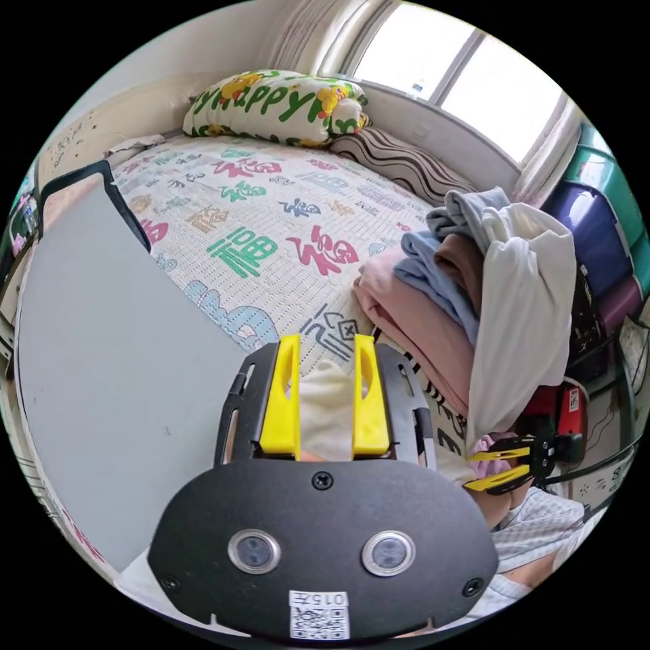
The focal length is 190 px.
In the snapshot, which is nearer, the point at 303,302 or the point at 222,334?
the point at 222,334

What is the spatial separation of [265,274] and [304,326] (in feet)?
0.341

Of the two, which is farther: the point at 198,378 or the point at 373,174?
the point at 373,174

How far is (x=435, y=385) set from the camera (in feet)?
0.865

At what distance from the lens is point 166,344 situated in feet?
0.579

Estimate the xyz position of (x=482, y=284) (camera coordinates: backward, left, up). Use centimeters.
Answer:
(-18.6, -19.3, 5.7)

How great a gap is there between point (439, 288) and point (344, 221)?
0.921 feet

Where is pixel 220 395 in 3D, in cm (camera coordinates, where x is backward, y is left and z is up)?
(-17.3, 11.1, -6.8)

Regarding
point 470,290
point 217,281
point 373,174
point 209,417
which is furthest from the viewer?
point 373,174

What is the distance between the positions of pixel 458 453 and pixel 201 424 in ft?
1.212

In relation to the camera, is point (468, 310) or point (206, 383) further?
point (468, 310)

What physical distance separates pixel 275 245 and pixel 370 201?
408 millimetres

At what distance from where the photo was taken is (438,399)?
261 millimetres

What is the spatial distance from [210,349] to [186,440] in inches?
4.04

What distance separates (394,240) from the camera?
0.430m

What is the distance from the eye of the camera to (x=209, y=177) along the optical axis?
38.2cm

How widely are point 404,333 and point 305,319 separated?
145mm

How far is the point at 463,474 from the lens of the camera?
205mm

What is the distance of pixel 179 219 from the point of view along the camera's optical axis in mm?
281

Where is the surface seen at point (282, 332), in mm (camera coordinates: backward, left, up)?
(-240, 58, -3)

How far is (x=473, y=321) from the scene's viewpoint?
21.8 cm

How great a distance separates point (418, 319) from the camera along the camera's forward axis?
252mm

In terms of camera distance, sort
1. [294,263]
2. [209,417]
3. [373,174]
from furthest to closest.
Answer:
[373,174] > [294,263] > [209,417]
